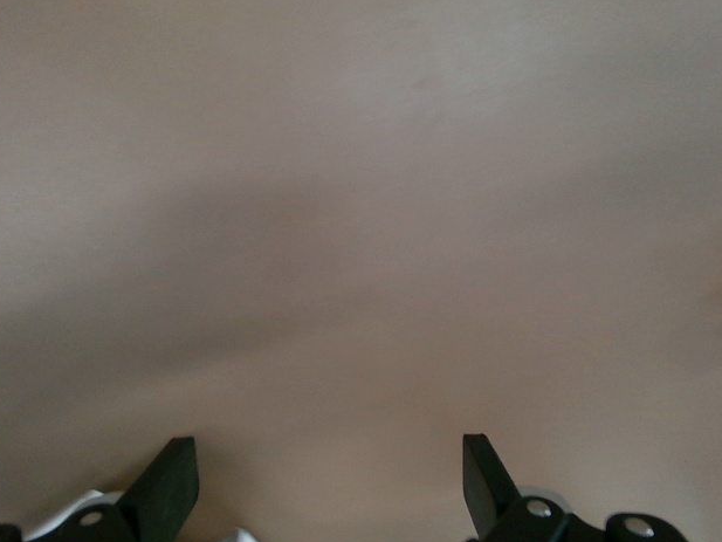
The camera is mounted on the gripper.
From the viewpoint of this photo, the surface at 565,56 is 38.9 centimeters away.
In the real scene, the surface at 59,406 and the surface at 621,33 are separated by 62.1 centimeters, point to point.
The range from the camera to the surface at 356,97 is 38.5 centimeters.
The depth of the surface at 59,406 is 43.7 centimeters.
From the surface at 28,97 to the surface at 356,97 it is 26.5 centimeters.
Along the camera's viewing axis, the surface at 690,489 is 53.6 centimeters out.
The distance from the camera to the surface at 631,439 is 50.7 centimeters.
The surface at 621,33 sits 38.7 centimeters from the camera.
